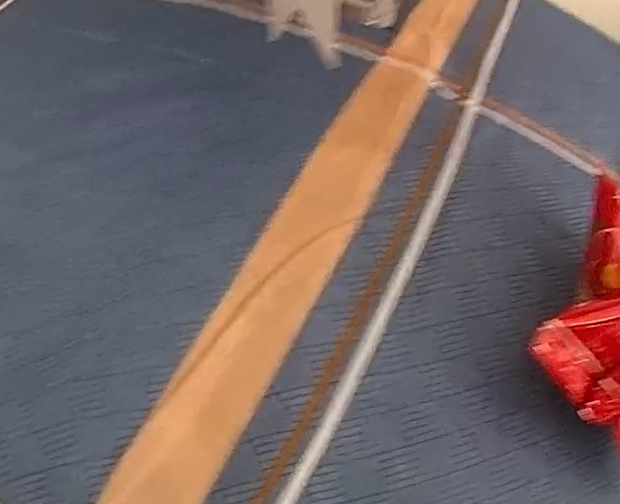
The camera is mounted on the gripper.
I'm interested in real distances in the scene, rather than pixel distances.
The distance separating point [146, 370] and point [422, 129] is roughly 0.139 metres.
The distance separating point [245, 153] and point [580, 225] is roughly 0.134 metres.
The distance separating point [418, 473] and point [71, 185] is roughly 0.146 metres.
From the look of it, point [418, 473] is 0.140 metres from the camera.
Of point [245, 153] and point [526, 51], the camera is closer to point [245, 153].
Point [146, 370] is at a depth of 0.143 metres.
